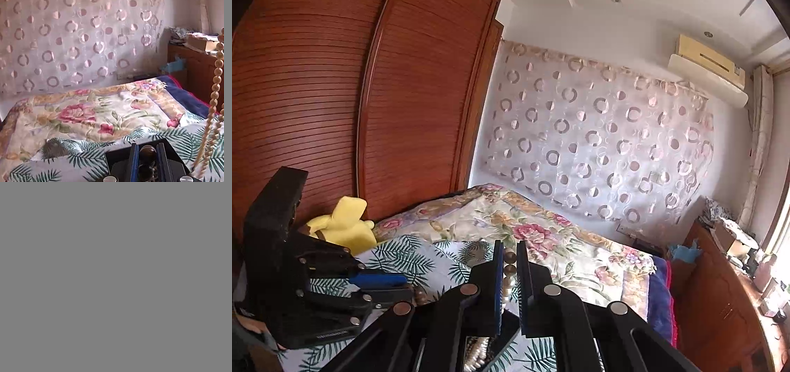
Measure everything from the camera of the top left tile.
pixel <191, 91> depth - 6.1 feet
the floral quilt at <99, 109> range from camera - 3.8 feet
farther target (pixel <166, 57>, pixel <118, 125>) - pixel <166, 57>
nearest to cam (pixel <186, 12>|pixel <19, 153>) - pixel <19, 153>
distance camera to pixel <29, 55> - 6.1 feet
